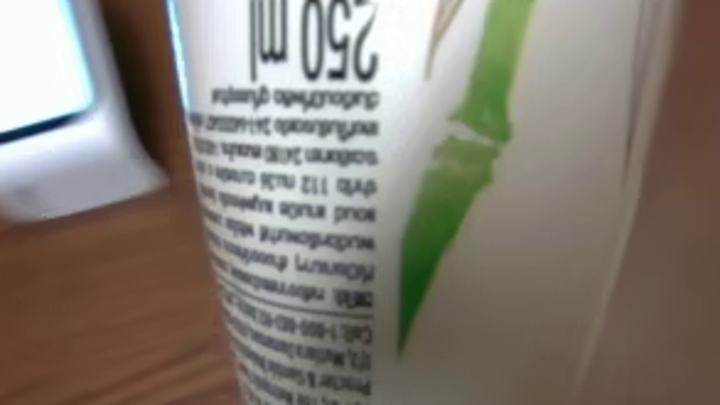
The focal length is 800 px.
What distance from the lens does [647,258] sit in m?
0.401

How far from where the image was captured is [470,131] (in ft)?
0.176

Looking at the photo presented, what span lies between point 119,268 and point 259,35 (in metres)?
0.427

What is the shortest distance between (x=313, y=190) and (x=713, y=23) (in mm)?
429

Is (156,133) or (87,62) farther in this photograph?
(156,133)

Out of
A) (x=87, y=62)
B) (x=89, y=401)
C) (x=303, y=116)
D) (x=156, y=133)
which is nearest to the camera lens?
(x=303, y=116)

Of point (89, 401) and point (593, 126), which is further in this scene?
point (89, 401)

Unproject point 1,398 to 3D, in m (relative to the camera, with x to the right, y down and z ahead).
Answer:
(-0.203, 0.112, 0.452)

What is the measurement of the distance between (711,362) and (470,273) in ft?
1.222

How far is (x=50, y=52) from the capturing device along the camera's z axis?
413 millimetres

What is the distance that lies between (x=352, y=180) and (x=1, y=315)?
0.465 metres

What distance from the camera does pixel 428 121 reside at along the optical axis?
54mm

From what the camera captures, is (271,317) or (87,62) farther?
(87,62)

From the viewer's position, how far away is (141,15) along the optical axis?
1.643 ft

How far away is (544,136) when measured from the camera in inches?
2.15

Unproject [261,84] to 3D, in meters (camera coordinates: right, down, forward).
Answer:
(-0.007, -0.008, 0.056)

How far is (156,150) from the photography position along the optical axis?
0.473 metres

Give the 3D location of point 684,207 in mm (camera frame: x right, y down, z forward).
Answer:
(167, 3, 404)

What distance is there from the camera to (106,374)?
0.443 metres

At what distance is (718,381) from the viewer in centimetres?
37.7

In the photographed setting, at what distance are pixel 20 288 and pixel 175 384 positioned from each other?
0.113 meters

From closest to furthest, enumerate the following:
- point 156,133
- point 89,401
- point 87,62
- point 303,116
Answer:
point 303,116
point 87,62
point 89,401
point 156,133
